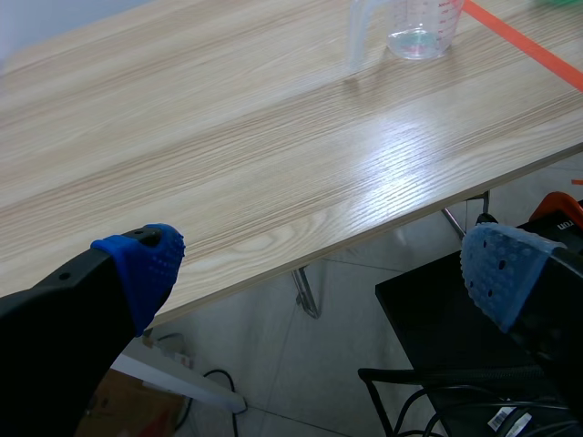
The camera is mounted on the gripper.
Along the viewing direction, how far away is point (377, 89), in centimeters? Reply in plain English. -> Relative to the camera, point (377, 89) sits at a depth of 39.8 cm.
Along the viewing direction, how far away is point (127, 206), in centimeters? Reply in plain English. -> Relative to the camera, point (127, 206) sits at a depth of 37.0 cm.
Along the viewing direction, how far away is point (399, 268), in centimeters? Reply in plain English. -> Relative to the camera, point (399, 268) sits at a depth of 104.7 cm.
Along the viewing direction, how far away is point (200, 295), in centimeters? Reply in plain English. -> Relative to the camera, point (200, 295) sits at a depth of 29.9 cm.
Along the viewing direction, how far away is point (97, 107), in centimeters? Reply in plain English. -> Relative to the camera, point (97, 107) sits at a depth of 47.9 cm.
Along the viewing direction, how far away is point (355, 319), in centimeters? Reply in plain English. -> Relative to the camera, point (355, 319) sits at a depth of 99.2 cm.
